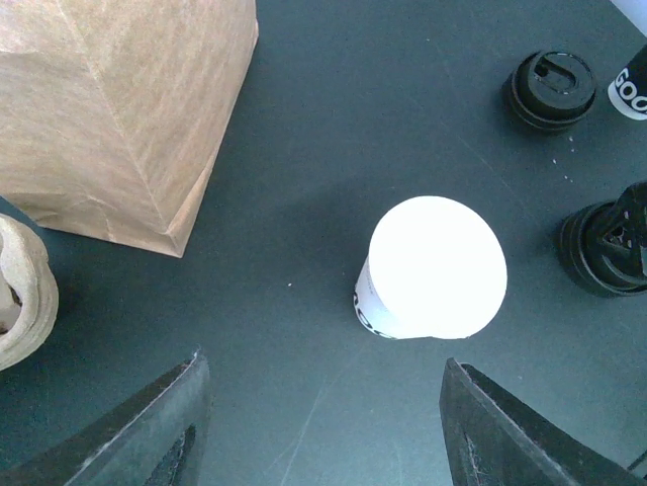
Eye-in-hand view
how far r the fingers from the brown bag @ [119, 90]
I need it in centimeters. 14.0 centimeters away.
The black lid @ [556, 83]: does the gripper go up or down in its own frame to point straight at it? In the gripper's frame, pointing straight at the black lid @ [556, 83] requires the gripper to move up.
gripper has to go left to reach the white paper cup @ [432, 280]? no
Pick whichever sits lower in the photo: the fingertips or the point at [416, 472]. In the photo, the point at [416, 472] appears lower than the fingertips.
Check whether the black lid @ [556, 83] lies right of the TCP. yes
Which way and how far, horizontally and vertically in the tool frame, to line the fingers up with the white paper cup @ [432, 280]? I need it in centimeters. It's 6.0 centimeters to the right and 4.8 centimeters down.
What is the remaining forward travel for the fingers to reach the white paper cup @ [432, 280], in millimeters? Approximately 130 millimeters.
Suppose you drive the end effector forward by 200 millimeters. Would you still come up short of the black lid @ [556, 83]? yes
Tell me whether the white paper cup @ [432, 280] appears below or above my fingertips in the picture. The white paper cup @ [432, 280] appears above the fingertips in the picture.
